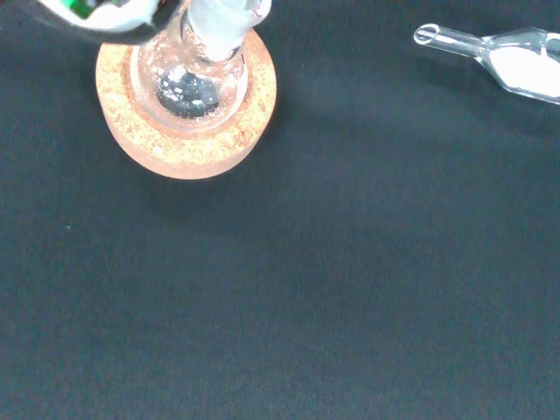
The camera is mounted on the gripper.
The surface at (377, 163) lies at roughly 28.3 cm from the camera.
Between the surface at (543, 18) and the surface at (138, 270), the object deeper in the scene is the surface at (543, 18).
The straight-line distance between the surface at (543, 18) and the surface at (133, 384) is 30.7 cm.
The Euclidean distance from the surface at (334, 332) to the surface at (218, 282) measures 6.2 cm.
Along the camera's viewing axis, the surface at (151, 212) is 25.3 cm out.
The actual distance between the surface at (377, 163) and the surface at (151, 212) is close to 11.9 cm.
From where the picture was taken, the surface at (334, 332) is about 26.2 cm away.
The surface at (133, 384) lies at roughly 23.8 cm from the camera.
